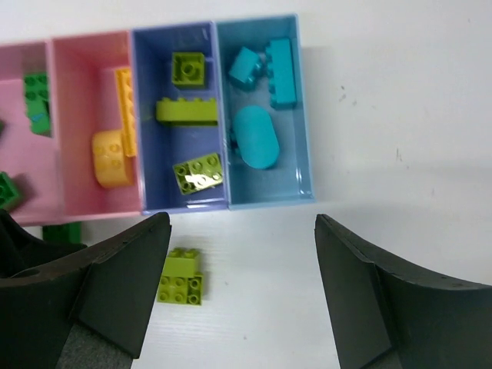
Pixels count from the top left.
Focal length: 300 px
A person stands in front of the camera, facing it. Which of their hands, right or left, is nearer to the long yellow lego at <124, 73>? -> right
If you stood where the camera is, facing the same way, which way, right or left, would you turn your head to look straight at the long yellow lego at <124, 73>? -> left
